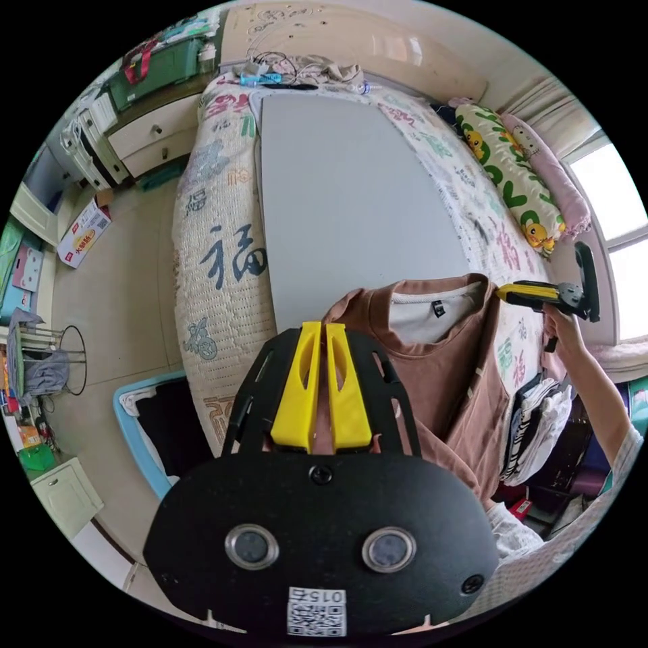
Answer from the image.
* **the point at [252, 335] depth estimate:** 27.5 centimetres.
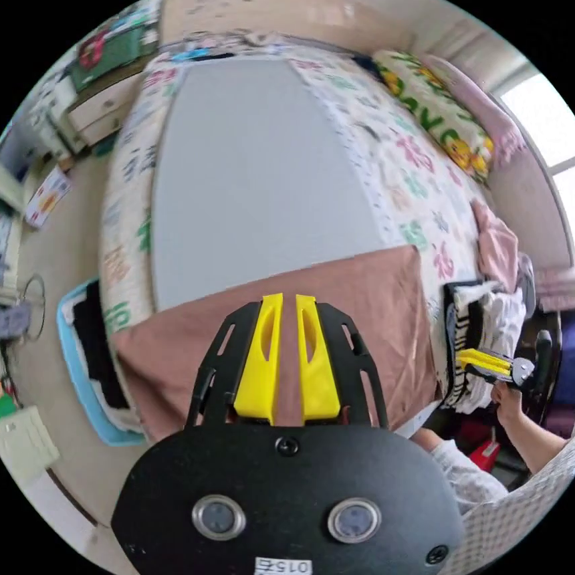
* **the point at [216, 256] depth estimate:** 31.0 centimetres.
